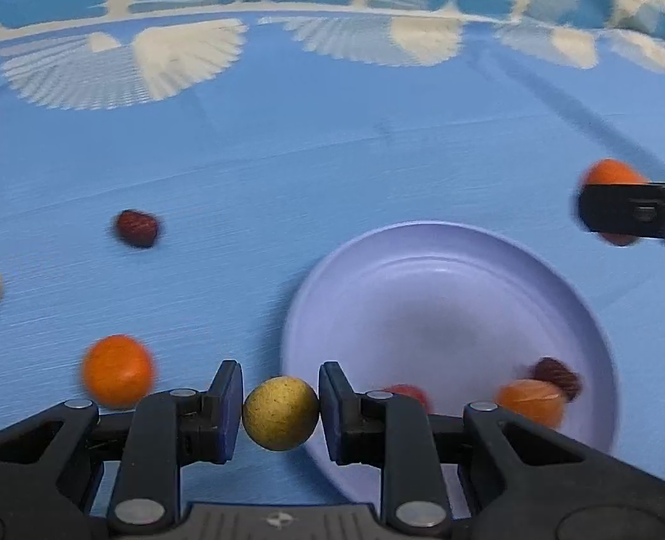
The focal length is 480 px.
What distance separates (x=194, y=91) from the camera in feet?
1.35

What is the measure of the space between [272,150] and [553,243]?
0.24 m

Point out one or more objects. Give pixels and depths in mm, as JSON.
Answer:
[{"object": "orange fruit", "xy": [528, 400], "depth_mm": 225}, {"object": "dark red date", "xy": [557, 377], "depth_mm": 249}, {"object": "lavender bowl", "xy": [426, 290], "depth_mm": 298}, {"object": "loose mandarin", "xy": [116, 367], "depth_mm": 213}, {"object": "round yellow fruit", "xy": [281, 413], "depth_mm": 132}, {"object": "blue cloth", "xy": [361, 148], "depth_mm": 390}]

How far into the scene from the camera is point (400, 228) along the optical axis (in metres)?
0.30

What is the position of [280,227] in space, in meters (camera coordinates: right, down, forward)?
(-0.035, -0.029, 0.323)

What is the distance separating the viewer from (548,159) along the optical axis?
1.385 feet

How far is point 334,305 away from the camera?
275 mm

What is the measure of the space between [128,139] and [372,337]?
0.840 feet

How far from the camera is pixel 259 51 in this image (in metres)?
0.47

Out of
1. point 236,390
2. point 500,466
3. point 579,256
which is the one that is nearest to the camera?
point 500,466

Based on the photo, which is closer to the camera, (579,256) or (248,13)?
(579,256)

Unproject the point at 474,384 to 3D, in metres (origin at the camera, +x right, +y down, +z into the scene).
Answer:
(0.082, 0.065, 0.261)

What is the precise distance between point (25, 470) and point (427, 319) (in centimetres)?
24.8

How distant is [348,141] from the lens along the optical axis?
39.3 cm

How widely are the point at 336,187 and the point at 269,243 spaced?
0.248 feet

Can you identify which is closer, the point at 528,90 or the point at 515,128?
the point at 515,128

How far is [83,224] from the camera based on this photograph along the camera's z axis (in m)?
0.30

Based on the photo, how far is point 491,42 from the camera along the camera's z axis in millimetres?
578
